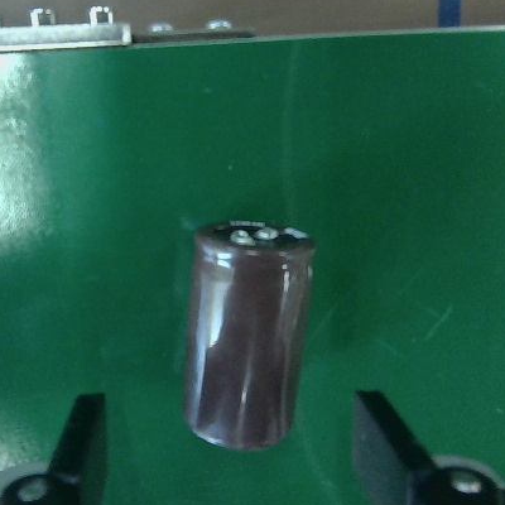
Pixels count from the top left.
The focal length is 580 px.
the capacitor near <251, 274> alignment move from the gripper axis:
right: 0.003 m, up: 0.046 m
